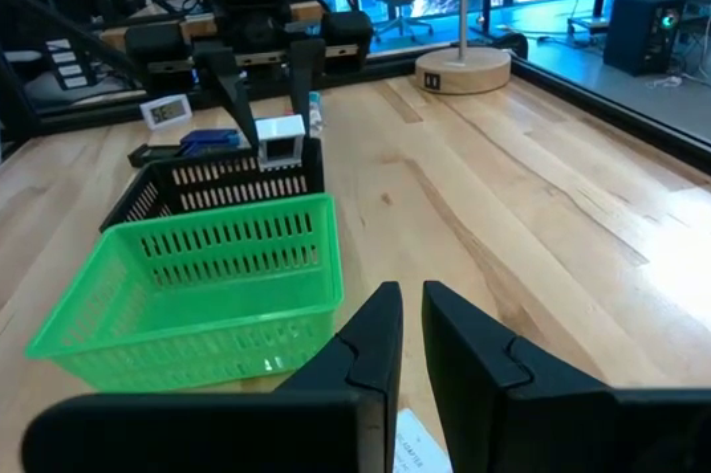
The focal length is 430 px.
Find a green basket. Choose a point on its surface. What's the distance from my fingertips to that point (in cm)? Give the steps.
Where the fingertips would meet: at (419, 306), depth ≈ 10.9 cm
Green basket: at (202, 300), depth ≈ 30.3 cm
Ahead = object depth − fingertip depth = 30.3 − 10.9 = 19.4 cm
Right of the fingertips ≈ -13.4 cm
Down from the fingertips ≈ 2.9 cm
Distance = √(ahead² + right² + down²) = √(19.4² + (-13.4)² + 2.9²) = 23.8 cm
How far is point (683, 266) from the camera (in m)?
0.287
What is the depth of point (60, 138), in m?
0.625
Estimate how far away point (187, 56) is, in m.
0.332
